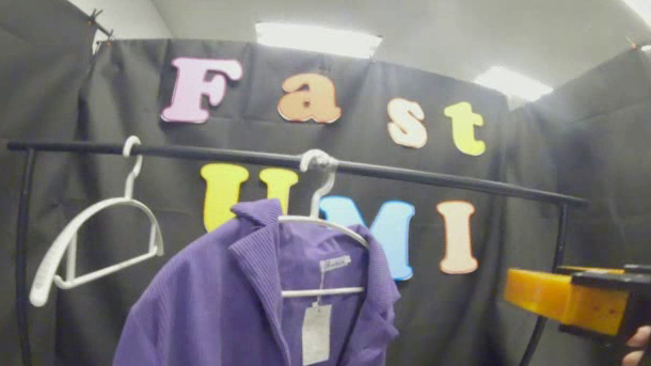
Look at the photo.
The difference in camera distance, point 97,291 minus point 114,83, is -24 cm.
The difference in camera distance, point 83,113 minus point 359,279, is 54 cm.
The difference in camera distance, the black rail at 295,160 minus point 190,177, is -63 cm.
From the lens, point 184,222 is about 101 cm away.
